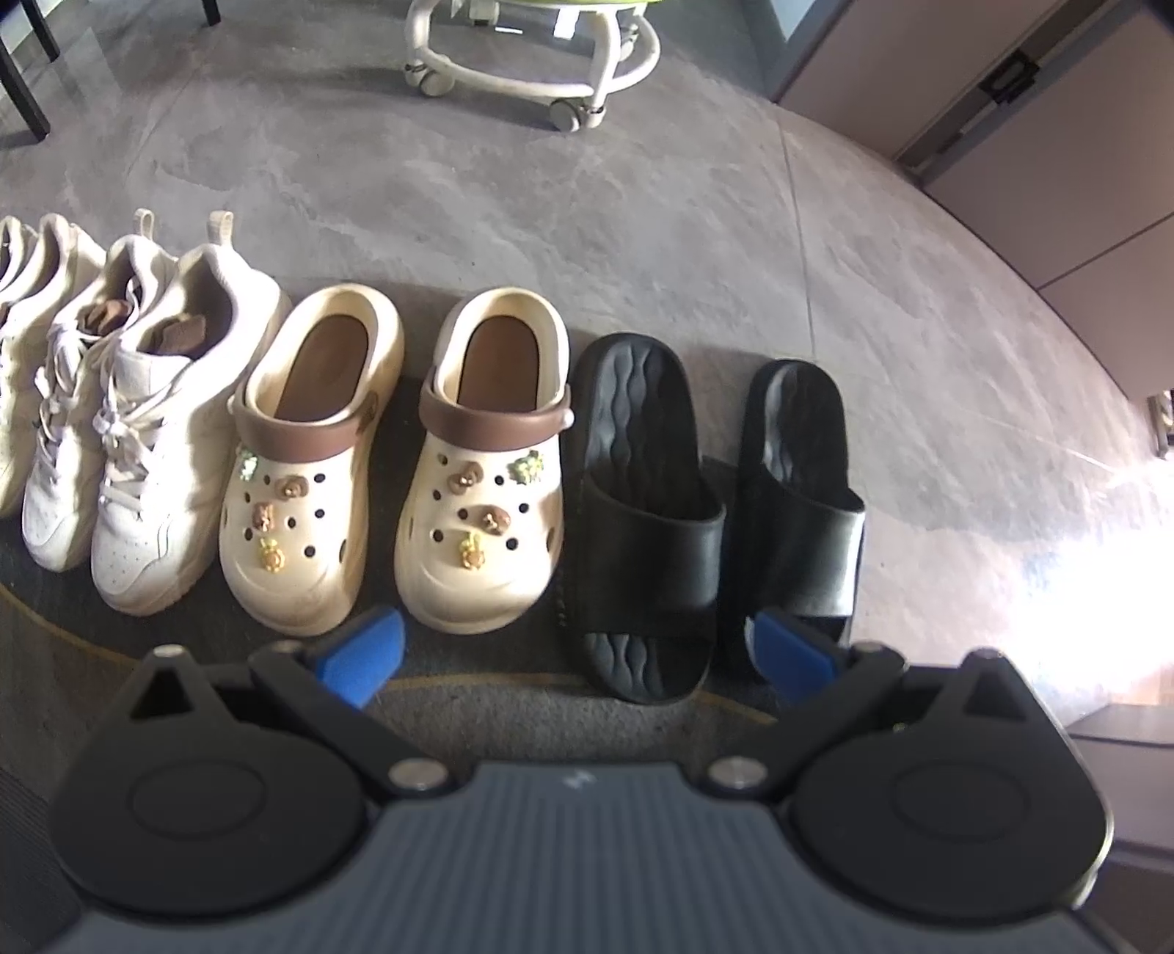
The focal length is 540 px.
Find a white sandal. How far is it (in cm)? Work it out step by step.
Position in the image: (478, 538)
Opposite edges: (422, 449), (559, 473)
Apparent size = sqrt((559 - 422)**2 + (473 - 449)**2) = 139 px
Real size ~ 9.1 cm
Depth = focal length * real size / apparent size = 540 * 9.1 / 139 = 35.4 cm
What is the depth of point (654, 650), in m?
0.382
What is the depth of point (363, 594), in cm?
37.2
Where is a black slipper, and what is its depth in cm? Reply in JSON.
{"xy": [642, 551], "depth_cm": 36.1}
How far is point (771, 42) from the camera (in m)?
0.548
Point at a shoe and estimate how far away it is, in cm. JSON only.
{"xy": [312, 359], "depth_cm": 36.1}
